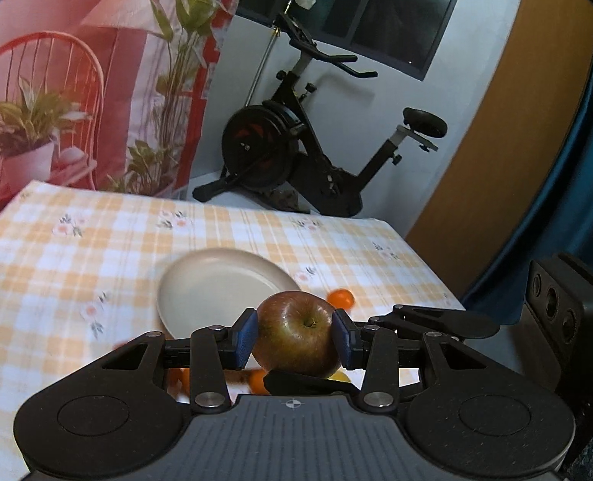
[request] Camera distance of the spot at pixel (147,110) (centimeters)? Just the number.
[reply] 70.1
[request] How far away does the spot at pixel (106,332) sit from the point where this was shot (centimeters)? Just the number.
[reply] 26.2
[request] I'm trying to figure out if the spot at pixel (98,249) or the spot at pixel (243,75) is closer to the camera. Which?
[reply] spot at pixel (98,249)
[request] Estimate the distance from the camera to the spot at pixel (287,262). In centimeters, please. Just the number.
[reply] 48.3
